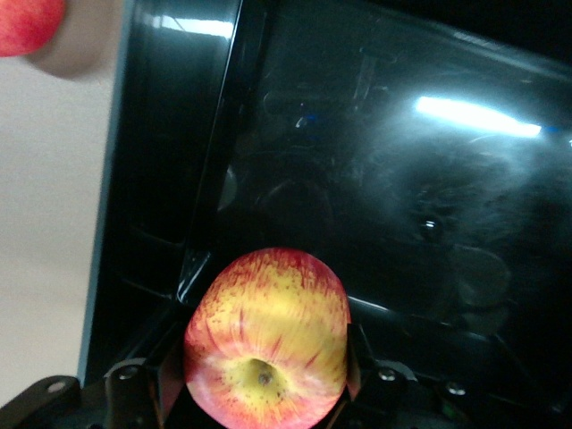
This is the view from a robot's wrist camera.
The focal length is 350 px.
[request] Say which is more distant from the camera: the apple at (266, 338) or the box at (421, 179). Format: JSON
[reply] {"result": "box"}
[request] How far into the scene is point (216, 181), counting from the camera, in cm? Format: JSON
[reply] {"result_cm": 22}
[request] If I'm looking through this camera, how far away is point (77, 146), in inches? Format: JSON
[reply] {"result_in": 9}
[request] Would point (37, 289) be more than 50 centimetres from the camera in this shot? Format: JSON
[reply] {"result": false}
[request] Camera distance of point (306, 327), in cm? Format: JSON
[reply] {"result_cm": 13}
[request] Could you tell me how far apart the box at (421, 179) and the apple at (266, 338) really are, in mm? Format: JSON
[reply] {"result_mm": 141}
